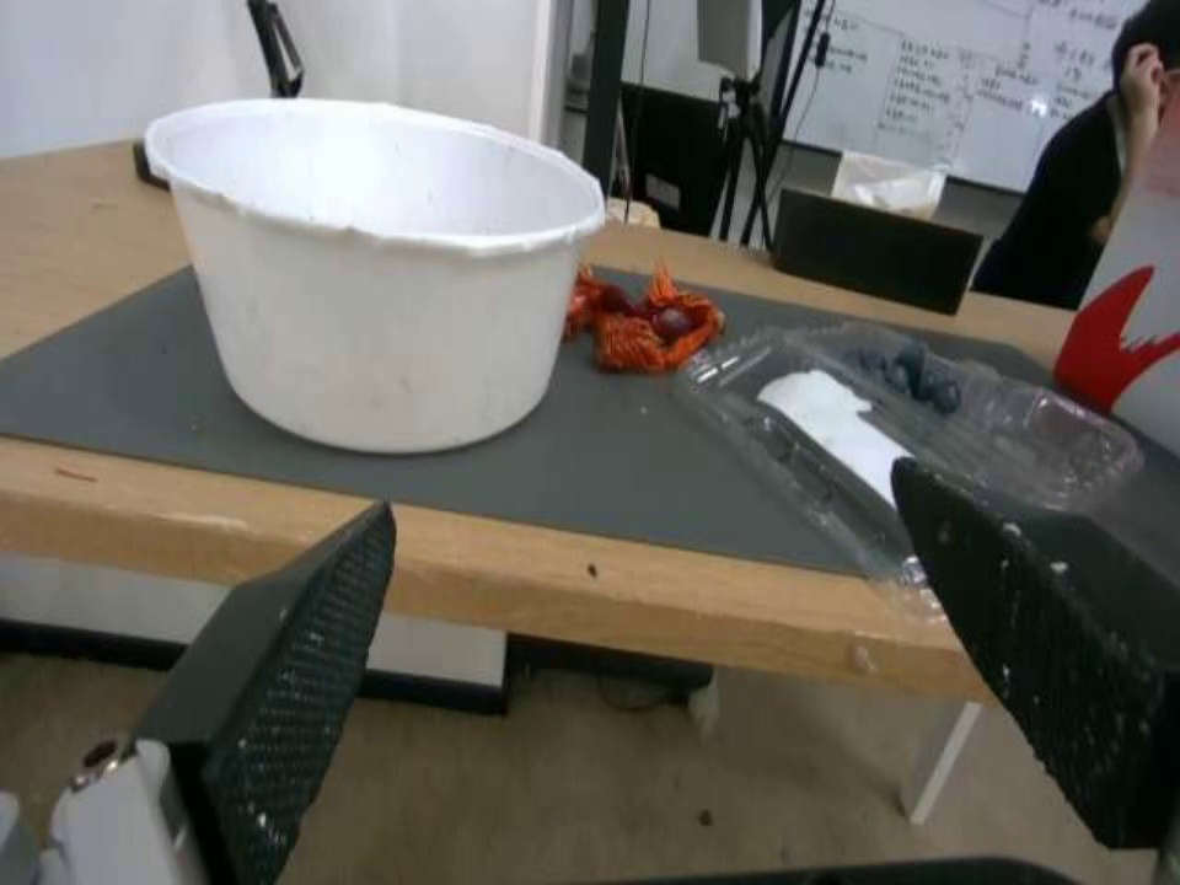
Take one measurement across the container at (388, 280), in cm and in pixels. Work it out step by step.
True size: about 17.2 cm
Endpoints: (186, 239), (564, 317)
Size in pixels = sqrt((564 - 186)^2 + (317 - 239)^2) = 386 px
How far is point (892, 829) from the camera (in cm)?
113.0
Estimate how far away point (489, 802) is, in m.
1.041
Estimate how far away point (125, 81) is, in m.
0.762
